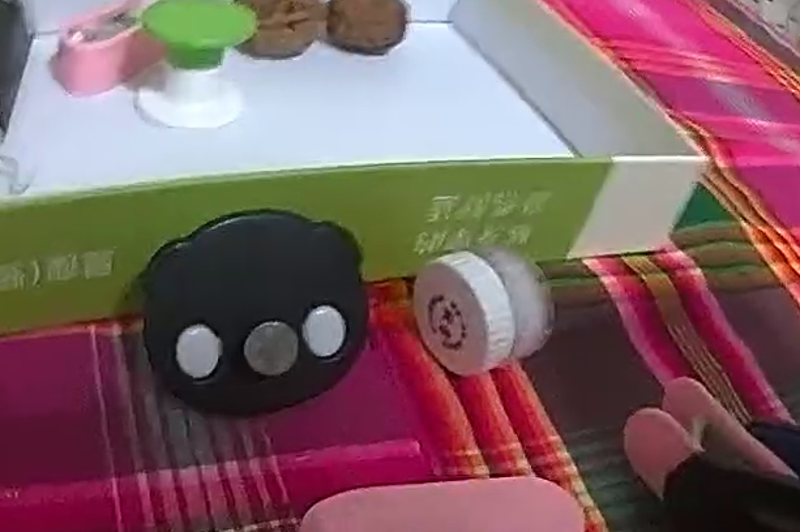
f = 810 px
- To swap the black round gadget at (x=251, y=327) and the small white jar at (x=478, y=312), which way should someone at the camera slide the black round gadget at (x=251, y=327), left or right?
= right
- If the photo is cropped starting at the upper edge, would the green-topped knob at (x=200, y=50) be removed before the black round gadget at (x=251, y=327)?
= yes
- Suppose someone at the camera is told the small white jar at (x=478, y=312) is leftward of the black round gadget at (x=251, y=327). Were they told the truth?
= no
